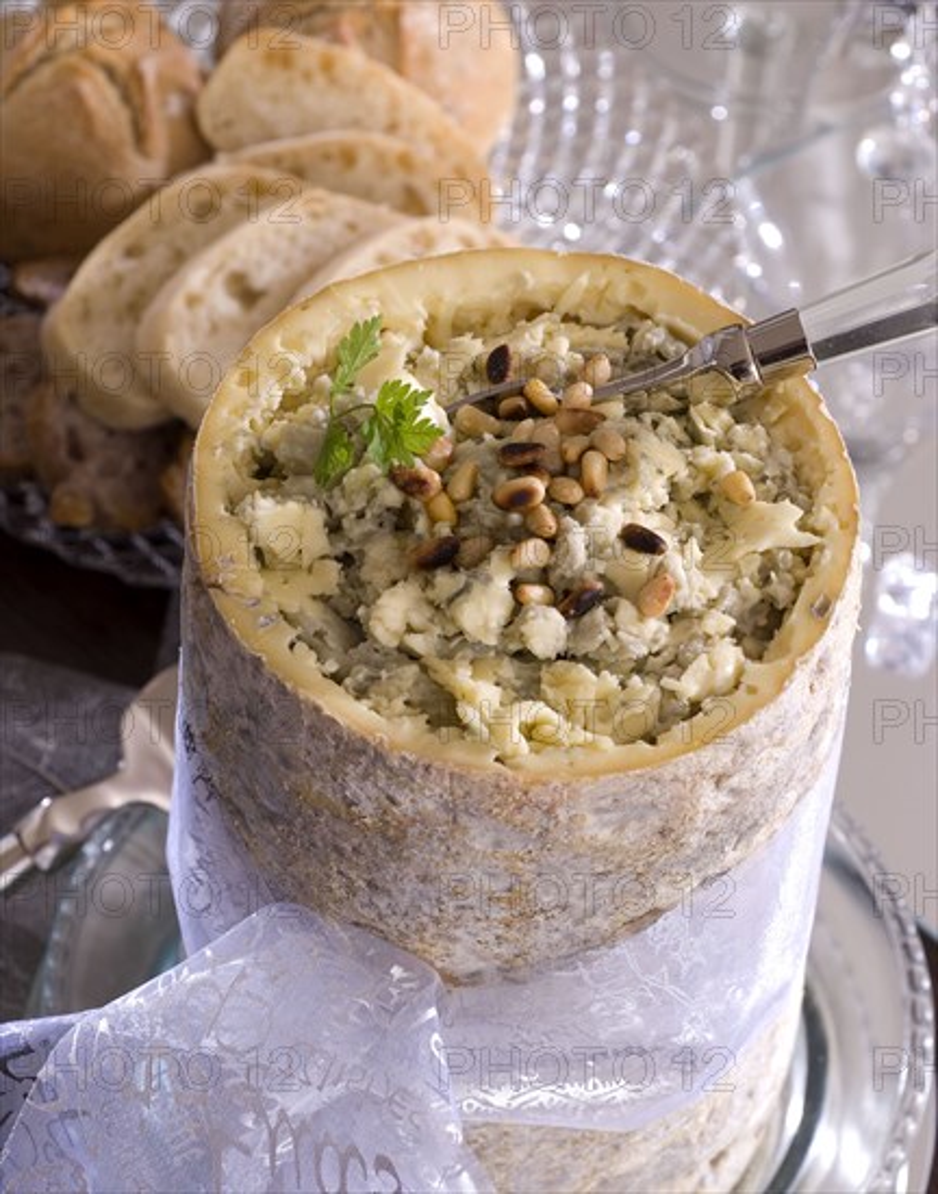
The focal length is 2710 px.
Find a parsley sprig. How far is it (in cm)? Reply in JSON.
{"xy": [383, 417], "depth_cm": 54.1}
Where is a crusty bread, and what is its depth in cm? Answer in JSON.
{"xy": [320, 98], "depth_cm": 87.9}
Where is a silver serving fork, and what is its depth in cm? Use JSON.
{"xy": [791, 337], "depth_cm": 55.3}
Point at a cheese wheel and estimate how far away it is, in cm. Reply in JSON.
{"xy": [446, 784], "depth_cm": 52.1}
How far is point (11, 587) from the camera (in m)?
0.903
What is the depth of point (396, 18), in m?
0.896
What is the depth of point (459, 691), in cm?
52.1
